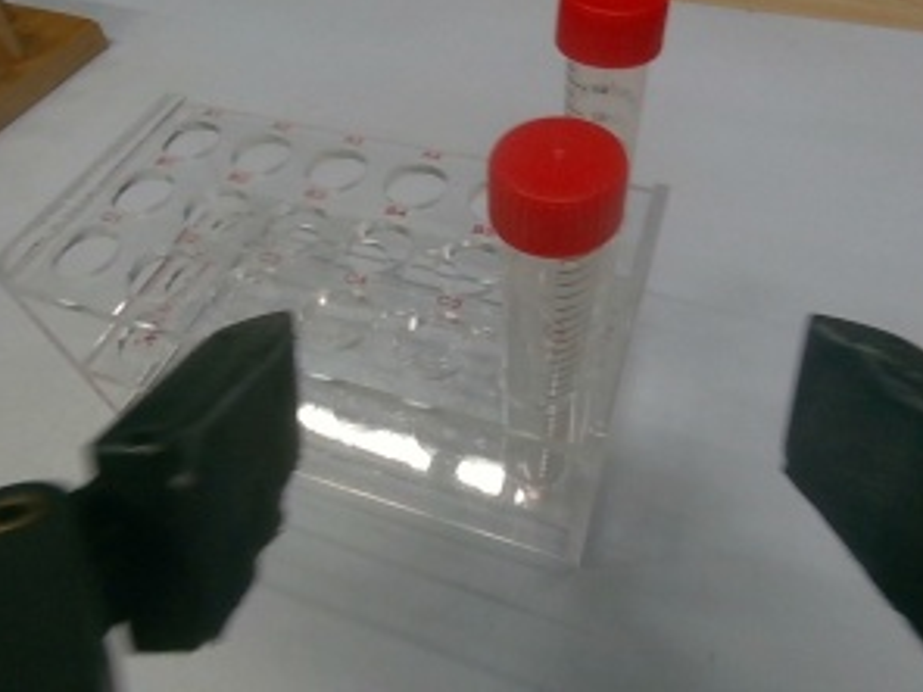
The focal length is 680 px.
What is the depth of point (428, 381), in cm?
14.3
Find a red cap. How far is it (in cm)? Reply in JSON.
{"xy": [556, 182], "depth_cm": 9.5}
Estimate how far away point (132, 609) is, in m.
0.067
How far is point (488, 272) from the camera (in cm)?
16.1
